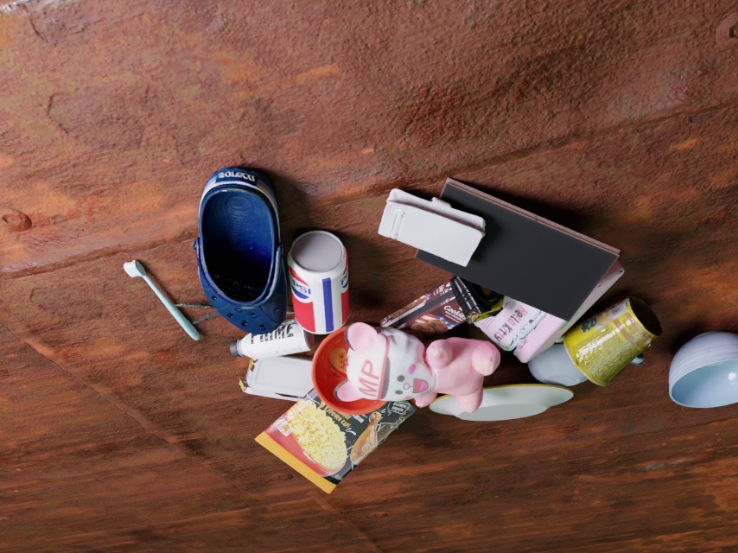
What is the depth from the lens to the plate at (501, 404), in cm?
125.8
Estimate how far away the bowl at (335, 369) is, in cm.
112.3
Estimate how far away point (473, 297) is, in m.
0.992
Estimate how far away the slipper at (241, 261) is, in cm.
91.0
